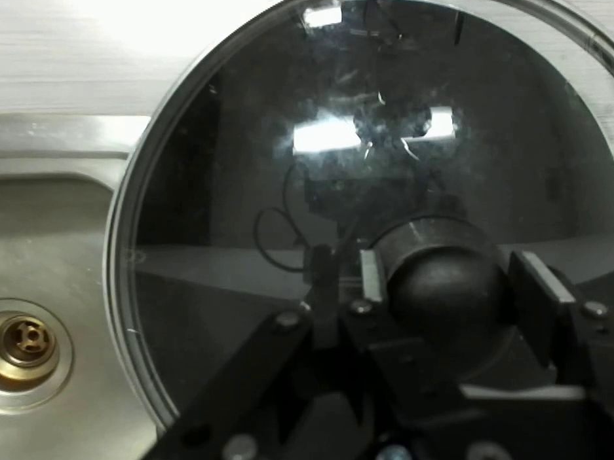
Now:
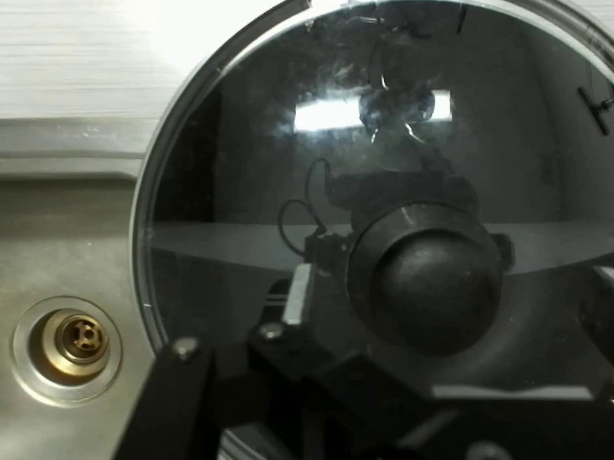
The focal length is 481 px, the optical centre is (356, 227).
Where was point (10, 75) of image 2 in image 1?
out of view
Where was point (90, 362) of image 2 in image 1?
[37, 365]
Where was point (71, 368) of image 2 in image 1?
[16, 373]
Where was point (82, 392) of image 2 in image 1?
[29, 397]
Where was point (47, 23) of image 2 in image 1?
out of view
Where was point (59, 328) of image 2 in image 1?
[0, 331]
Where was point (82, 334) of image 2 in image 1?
[25, 336]
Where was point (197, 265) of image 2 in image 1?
[179, 280]
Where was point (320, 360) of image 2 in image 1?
on the gripper
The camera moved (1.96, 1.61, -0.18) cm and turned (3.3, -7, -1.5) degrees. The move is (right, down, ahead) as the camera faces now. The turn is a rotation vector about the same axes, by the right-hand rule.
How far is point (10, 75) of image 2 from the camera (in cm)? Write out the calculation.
In image 1: out of view, so can't triangulate
Estimated depth ≈ 30.7 cm
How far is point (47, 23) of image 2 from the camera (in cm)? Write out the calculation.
In image 1: out of view, so can't triangulate
Estimated depth ≈ 30.4 cm
